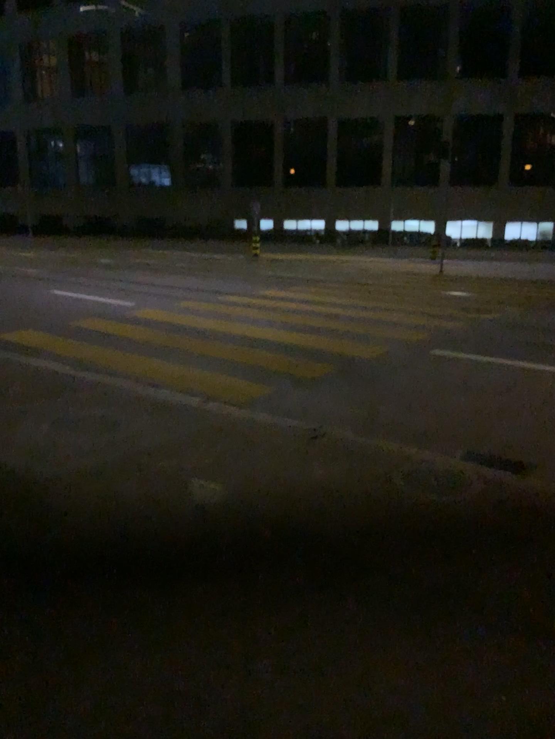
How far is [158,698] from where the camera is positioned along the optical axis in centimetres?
195

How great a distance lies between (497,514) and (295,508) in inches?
40.7

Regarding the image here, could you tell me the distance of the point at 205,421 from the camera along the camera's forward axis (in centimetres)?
466

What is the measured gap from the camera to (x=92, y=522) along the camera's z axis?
3123 millimetres

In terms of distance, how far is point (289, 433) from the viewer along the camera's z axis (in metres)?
4.43

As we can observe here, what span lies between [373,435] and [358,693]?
99.4 inches

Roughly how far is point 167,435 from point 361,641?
8.05 feet

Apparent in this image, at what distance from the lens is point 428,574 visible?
262 centimetres

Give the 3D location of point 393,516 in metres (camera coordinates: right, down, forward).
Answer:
(0.59, 0.79, 3.16)

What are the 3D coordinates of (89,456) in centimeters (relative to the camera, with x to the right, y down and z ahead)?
(-120, 61, 400)

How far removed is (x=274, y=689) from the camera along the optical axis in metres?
1.99

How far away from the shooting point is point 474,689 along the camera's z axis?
198 centimetres

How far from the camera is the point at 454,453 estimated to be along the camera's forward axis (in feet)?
13.3

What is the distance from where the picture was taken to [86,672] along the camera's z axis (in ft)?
6.77

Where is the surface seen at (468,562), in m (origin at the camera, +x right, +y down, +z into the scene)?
(0.84, 0.88, 2.71)
